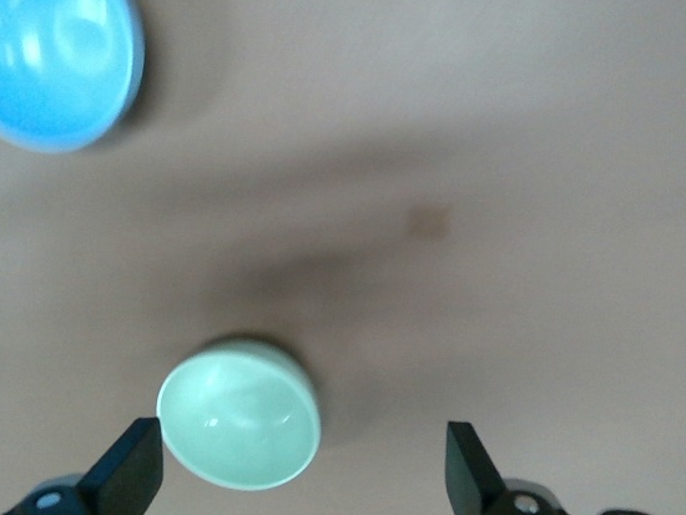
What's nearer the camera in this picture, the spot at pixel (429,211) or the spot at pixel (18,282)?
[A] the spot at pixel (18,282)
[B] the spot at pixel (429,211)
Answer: B
